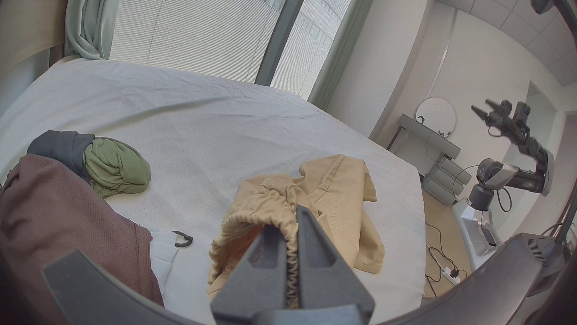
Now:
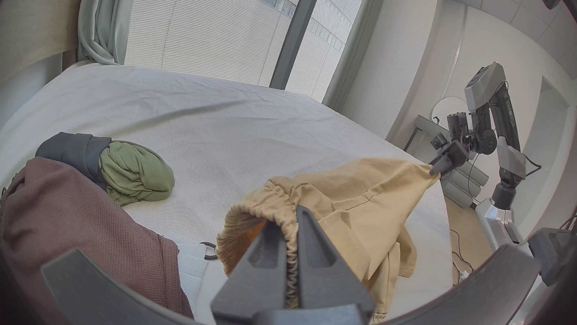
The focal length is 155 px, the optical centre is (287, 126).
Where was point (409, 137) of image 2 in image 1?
[393, 135]
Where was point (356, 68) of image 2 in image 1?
[342, 67]
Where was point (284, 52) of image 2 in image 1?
[270, 48]
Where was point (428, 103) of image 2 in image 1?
[412, 102]
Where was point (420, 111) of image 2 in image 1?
[404, 110]
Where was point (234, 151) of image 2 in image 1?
[210, 147]
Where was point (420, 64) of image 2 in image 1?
[405, 64]
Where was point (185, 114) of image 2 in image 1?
[165, 110]
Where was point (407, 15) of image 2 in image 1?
[396, 16]
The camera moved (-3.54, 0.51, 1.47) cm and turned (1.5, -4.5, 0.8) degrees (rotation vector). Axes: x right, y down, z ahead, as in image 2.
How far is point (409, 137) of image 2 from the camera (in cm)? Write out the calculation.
Match in image 1: (393, 135)
Lens distortion: too large to triangulate
Depth ≈ 207.5 cm
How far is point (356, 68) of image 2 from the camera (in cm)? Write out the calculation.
Match in image 1: (342, 67)
Lens distortion: too large to triangulate
Depth ≈ 195.3 cm
